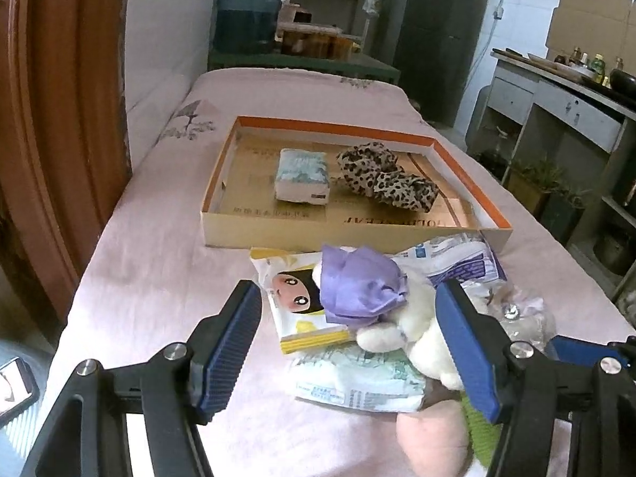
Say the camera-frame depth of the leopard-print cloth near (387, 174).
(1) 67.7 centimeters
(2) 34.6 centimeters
2
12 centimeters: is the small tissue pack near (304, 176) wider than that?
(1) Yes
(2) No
2
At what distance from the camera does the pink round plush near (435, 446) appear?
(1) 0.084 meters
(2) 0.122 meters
2
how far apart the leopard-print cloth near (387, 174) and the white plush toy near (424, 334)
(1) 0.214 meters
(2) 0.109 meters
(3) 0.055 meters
1
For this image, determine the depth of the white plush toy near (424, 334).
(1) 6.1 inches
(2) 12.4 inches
1
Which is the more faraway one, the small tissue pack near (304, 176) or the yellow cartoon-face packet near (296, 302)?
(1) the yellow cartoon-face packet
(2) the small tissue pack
2
